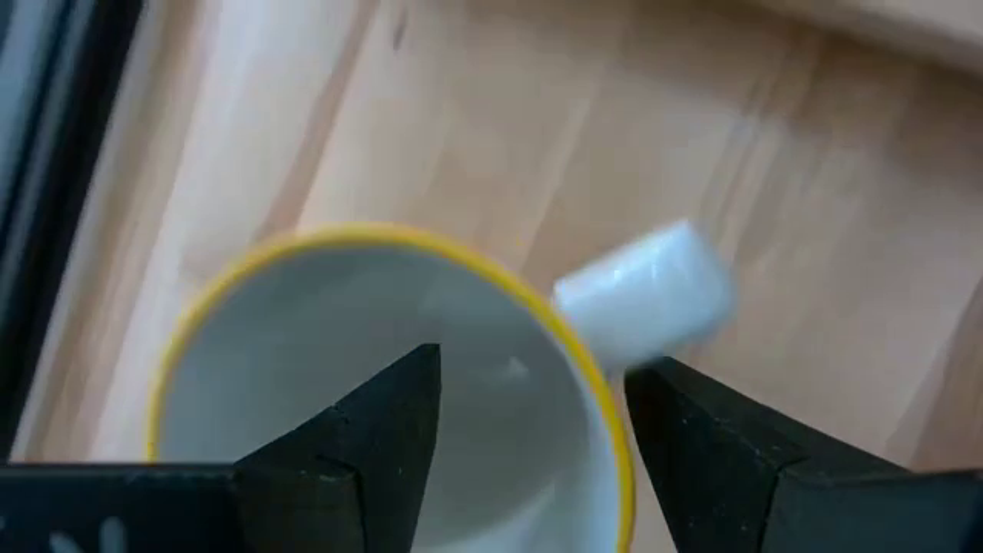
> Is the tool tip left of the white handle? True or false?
True.
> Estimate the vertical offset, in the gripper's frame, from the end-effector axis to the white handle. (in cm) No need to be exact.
2cm up.
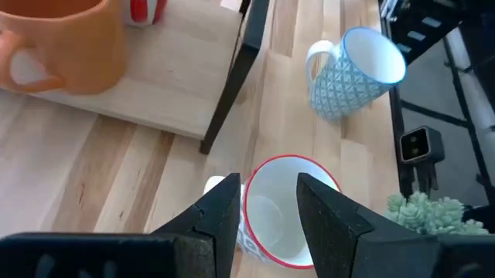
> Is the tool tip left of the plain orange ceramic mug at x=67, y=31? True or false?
False.
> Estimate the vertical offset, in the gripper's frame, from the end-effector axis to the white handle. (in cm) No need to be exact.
6cm up.
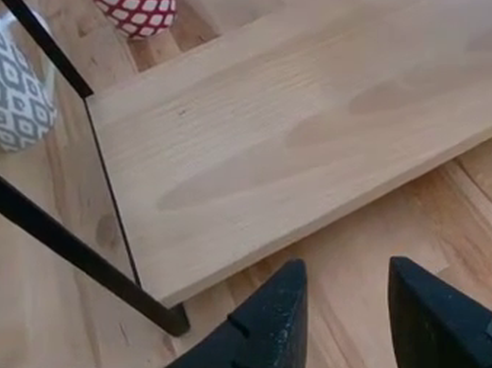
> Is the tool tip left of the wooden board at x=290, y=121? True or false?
False.
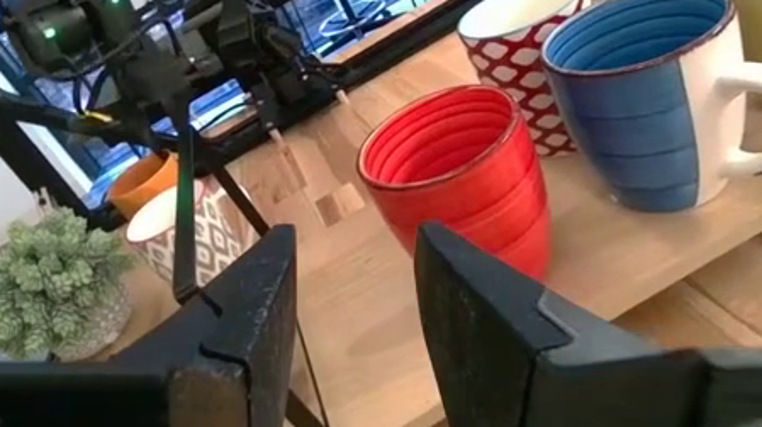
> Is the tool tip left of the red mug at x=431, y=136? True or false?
True.
